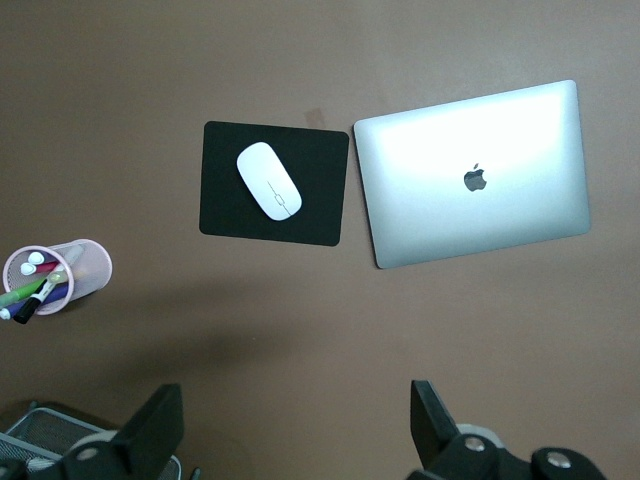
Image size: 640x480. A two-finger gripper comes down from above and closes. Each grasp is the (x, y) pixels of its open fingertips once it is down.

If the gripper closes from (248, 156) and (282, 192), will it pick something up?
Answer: No

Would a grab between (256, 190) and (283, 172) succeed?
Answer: No

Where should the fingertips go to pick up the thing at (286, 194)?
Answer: [[247, 195], [292, 167]]

